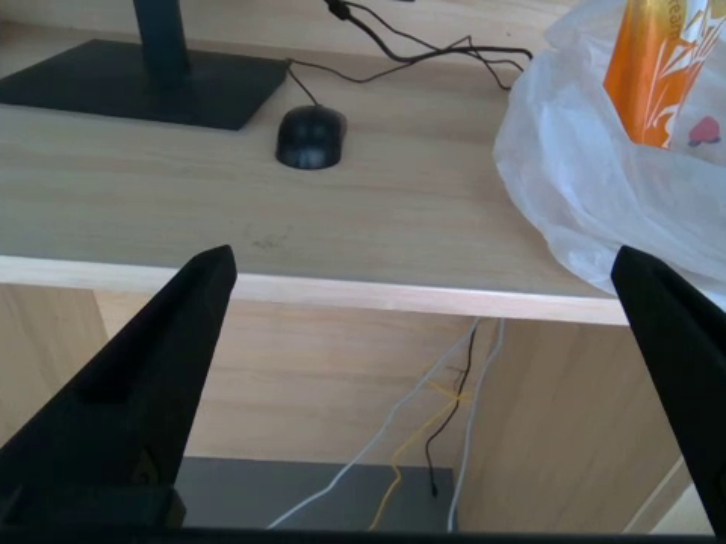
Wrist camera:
Which is further into the scene, the black mouse at (x=312, y=136) or the spot at pixel (x=524, y=328)? Reply in plain English.
=> In this photo, of the black mouse at (x=312, y=136) and the spot at pixel (x=524, y=328), the more distant one is the spot at pixel (x=524, y=328).
Which is the more faraway one, the spot at pixel (x=259, y=37) or the spot at pixel (x=52, y=260)? Reply in plain English.
=> In this photo, of the spot at pixel (x=259, y=37) and the spot at pixel (x=52, y=260), the more distant one is the spot at pixel (x=259, y=37).
Compute the norm of the vector from the spot at pixel (x=672, y=402) to the black mouse at (x=312, y=136). Answer in centimeters. Reply in plain English.
=> The direct distance between the spot at pixel (x=672, y=402) and the black mouse at (x=312, y=136) works out to 32.1 centimeters.
So how far away from us is the spot at pixel (x=375, y=401) in this picture? Answer in centimeters. Reply in plain English.
=> From the lens, the spot at pixel (x=375, y=401) is about 99.5 centimeters away.
Which lies at the greater depth: the spot at pixel (x=632, y=431) or the spot at pixel (x=241, y=307)? Reply in plain English.
=> Ranking the spot at pixel (x=632, y=431) and the spot at pixel (x=241, y=307) by depth, the farther comes out as the spot at pixel (x=241, y=307).
For this image, determine the depth of the spot at pixel (x=672, y=402). Answer in centimeters. Reply in plain English.
=> The z-distance from the camera to the spot at pixel (x=672, y=402) is 9.8 centimeters.
Using depth, how far is the spot at pixel (x=524, y=328) from the spot at pixel (x=259, y=37)? Answer in centimeters. Reply in plain English.
=> Straight-line distance, the spot at pixel (x=524, y=328) to the spot at pixel (x=259, y=37): 54.0 centimeters.
